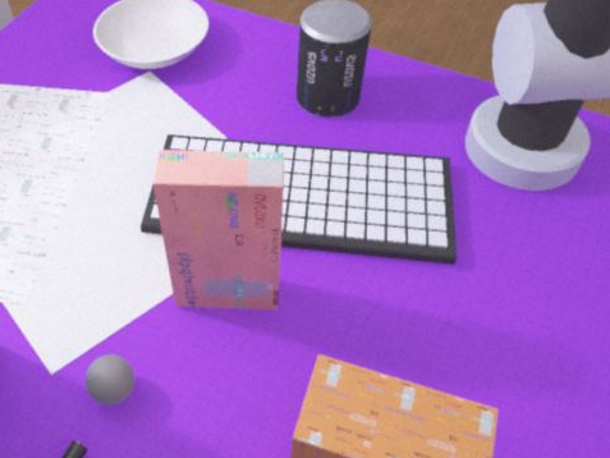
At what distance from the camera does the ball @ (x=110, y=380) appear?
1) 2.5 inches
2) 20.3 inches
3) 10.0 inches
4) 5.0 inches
2
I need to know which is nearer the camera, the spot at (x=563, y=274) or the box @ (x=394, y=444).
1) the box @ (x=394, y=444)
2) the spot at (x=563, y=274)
1
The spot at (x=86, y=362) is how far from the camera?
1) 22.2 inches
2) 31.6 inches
1
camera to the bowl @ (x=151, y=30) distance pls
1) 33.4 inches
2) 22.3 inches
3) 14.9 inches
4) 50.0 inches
1
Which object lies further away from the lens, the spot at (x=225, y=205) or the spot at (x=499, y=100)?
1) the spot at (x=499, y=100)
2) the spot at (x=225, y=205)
1
